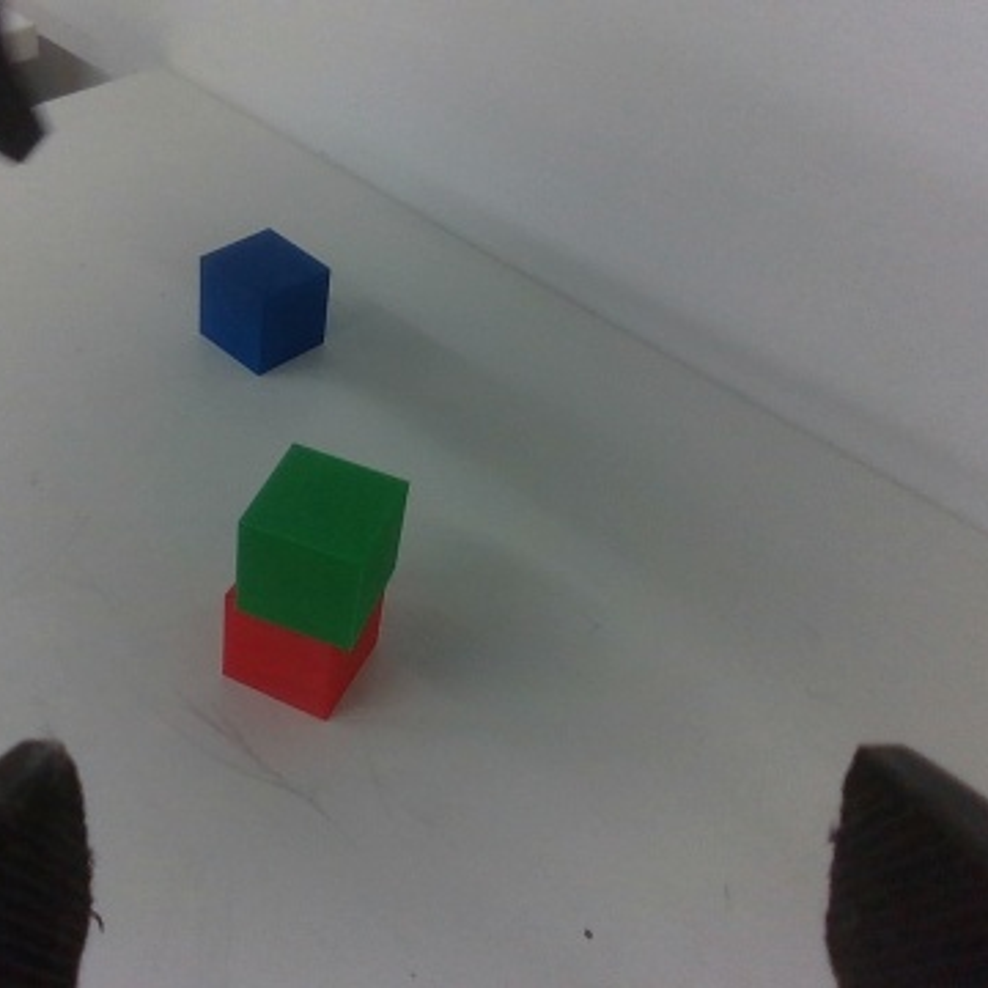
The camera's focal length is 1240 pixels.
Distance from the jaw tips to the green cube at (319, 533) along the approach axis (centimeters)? 32.8 centimeters.
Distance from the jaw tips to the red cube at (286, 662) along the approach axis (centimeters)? 35.2 centimeters.
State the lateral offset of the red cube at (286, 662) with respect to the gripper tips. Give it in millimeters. Left by 53 millimeters.
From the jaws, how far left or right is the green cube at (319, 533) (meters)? Left by 0.036 meters.
